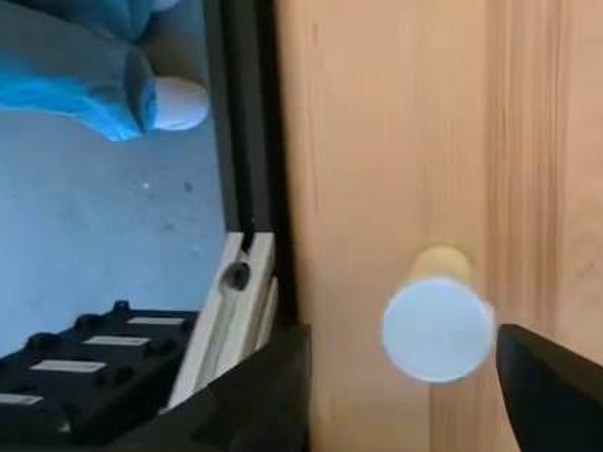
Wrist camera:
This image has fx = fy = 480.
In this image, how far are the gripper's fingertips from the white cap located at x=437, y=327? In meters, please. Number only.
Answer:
0.006
